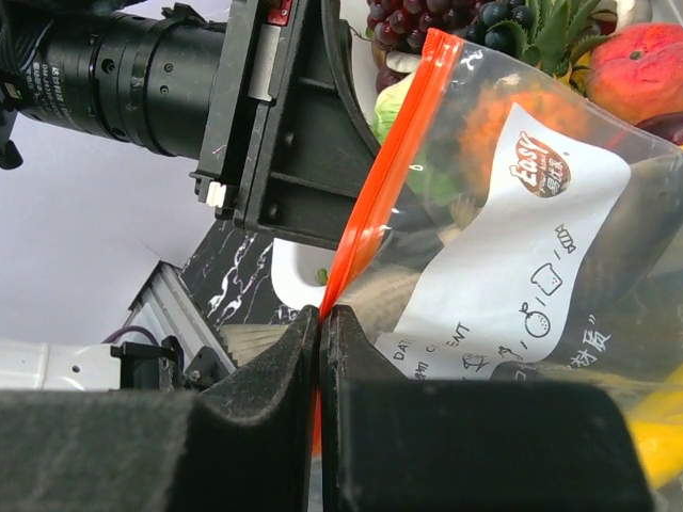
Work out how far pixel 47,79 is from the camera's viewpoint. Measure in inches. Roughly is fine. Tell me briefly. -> About 8 inches.
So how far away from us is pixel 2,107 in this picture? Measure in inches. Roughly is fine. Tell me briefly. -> It's about 8 inches away.
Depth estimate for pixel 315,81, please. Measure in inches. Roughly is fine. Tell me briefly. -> It's about 7 inches away.
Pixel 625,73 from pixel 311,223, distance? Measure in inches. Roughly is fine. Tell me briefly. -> approx 11 inches
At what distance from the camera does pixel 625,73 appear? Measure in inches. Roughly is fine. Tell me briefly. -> I'd estimate 12 inches.
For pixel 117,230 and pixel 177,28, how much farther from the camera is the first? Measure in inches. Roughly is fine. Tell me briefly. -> Estimated 20 inches.
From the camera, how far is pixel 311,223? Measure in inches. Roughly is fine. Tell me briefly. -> About 7 inches from the camera.
